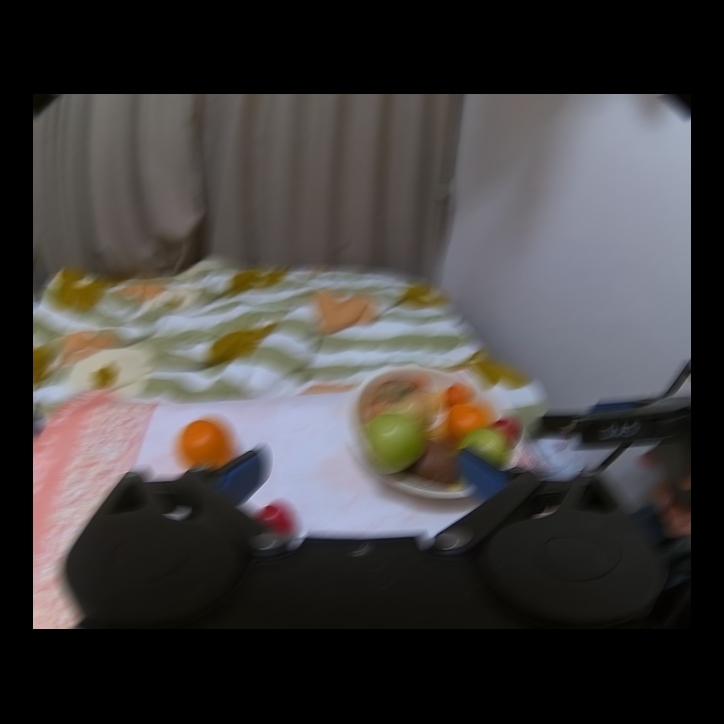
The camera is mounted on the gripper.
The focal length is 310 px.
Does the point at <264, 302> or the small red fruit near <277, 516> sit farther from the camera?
The point at <264, 302>
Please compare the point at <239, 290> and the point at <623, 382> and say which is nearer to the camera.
The point at <623, 382>
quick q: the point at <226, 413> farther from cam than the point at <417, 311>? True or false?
False
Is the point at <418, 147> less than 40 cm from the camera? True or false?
False
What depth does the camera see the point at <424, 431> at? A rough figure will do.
31 cm
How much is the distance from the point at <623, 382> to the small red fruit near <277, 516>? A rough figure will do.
76 cm
